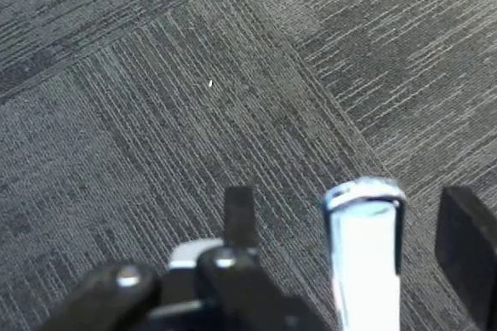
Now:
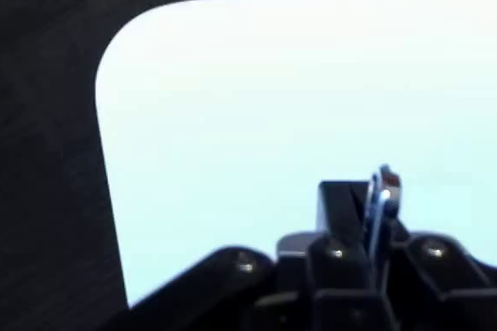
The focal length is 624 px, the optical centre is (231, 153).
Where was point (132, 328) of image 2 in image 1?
on the gripper
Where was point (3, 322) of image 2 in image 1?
out of view
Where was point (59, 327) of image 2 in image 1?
out of view
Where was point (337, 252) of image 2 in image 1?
on the gripper
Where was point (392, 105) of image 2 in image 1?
out of view
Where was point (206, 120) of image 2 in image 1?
out of view
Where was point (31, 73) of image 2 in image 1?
out of view
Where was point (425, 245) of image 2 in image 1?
on the gripper
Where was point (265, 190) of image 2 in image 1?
out of view
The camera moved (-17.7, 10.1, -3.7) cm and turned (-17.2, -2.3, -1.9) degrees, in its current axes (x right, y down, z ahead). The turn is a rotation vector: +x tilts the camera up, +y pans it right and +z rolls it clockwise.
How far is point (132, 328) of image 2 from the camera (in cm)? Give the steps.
Same point in image 1: it moves with the camera, so can't triangulate
Depth by eye ≈ 10.2 cm
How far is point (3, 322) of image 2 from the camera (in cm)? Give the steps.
Same point in image 1: out of view, so can't triangulate
Depth by eye ≈ 93.6 cm
